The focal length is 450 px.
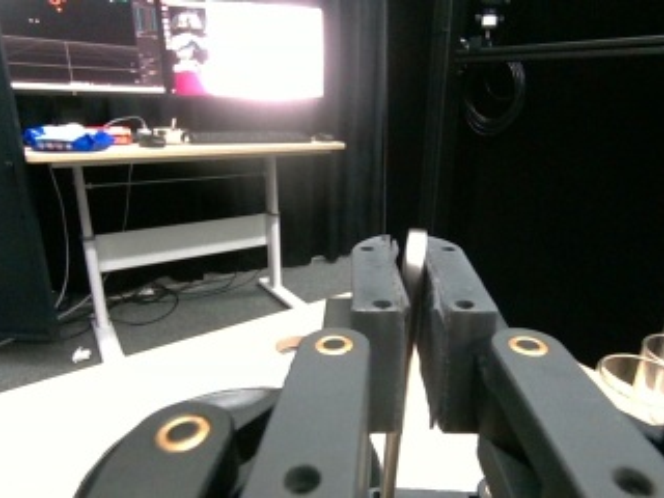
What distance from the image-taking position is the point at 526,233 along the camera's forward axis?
1.391 m

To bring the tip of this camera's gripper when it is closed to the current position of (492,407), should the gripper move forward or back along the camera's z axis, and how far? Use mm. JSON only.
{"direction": "back", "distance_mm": 41}

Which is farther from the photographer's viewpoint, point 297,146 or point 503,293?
point 297,146

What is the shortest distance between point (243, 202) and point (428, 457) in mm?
1879

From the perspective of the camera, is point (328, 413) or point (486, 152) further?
point (486, 152)

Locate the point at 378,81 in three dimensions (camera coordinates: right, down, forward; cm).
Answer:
(25.8, -90.9, 243.9)

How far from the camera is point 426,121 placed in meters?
1.493

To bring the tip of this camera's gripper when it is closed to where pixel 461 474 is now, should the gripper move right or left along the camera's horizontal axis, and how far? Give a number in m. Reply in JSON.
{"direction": "right", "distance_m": 0.089}

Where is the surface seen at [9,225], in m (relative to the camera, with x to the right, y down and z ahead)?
(-0.960, -0.071, 1.401)

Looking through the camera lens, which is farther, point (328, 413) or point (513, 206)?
point (513, 206)

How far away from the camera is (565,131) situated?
123.6cm

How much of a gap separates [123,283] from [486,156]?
1622mm

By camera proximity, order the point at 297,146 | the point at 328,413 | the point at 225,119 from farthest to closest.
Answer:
the point at 225,119 → the point at 297,146 → the point at 328,413

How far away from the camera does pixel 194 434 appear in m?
0.056

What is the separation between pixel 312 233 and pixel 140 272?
0.882 meters

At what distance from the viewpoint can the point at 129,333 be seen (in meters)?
1.779

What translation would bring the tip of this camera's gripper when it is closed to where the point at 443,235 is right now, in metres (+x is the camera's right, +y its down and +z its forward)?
(0.383, -0.056, 1.481)

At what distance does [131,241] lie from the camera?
1.773 meters

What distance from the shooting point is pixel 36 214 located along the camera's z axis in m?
1.393

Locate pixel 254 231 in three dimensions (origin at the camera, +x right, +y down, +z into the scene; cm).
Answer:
(-34.3, -7.9, 204.5)

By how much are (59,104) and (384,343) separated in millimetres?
1850

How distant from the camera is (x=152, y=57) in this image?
164.3 centimetres

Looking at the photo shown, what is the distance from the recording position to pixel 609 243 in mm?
1168

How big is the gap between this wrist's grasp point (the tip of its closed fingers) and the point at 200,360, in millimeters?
452

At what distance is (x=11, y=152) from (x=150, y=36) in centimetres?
62.0

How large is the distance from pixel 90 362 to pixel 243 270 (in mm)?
908

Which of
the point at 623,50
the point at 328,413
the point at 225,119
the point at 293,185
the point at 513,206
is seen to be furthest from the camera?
the point at 293,185
